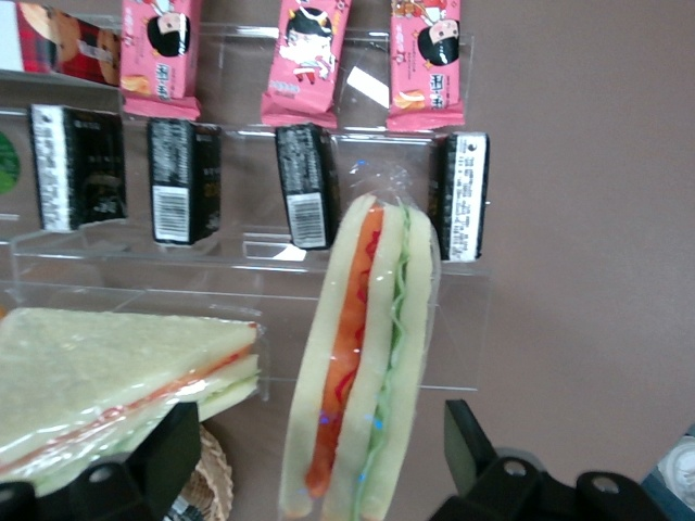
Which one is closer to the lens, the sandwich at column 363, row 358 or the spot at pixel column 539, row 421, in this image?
the sandwich at column 363, row 358
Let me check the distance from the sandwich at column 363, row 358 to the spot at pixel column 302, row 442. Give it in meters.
0.042m
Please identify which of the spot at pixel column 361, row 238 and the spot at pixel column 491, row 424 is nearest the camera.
the spot at pixel column 361, row 238
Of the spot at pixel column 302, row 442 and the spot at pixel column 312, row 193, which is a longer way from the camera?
the spot at pixel column 312, row 193
